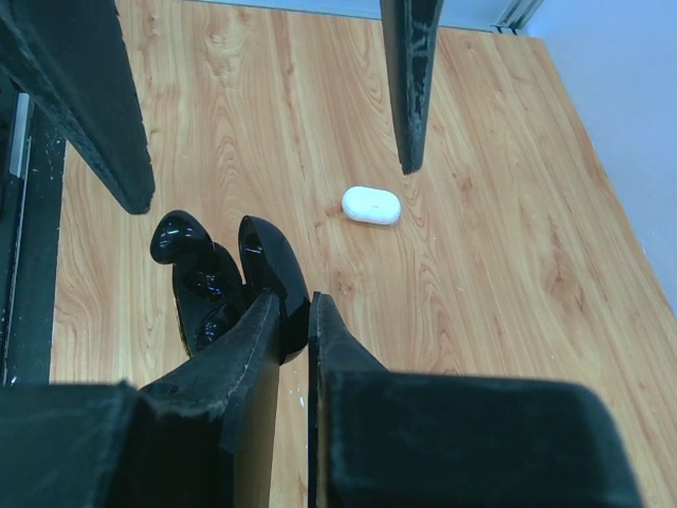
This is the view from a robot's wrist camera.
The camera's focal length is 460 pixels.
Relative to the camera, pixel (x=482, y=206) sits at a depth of 0.580 m.
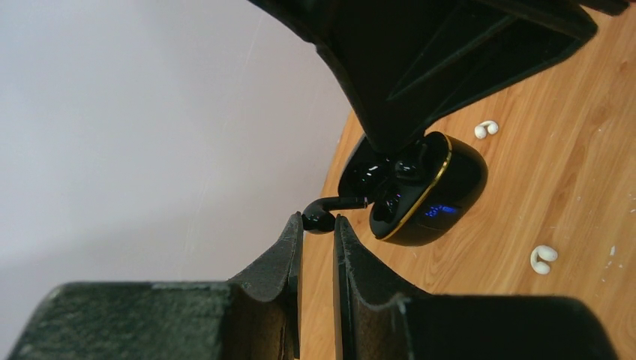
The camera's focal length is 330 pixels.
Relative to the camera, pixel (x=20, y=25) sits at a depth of 0.425 m.
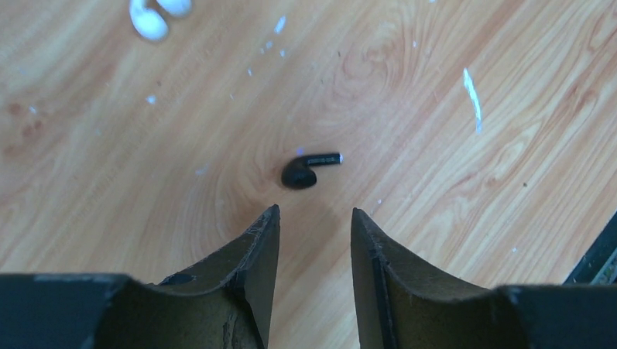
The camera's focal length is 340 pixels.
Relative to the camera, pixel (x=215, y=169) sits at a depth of 0.163 m.
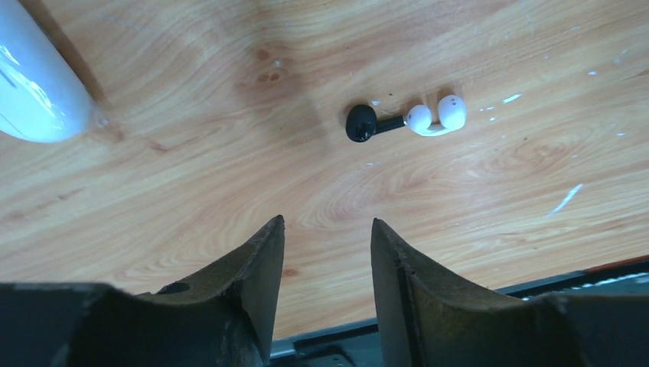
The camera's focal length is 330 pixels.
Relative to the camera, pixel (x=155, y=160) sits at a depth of 0.182 m.
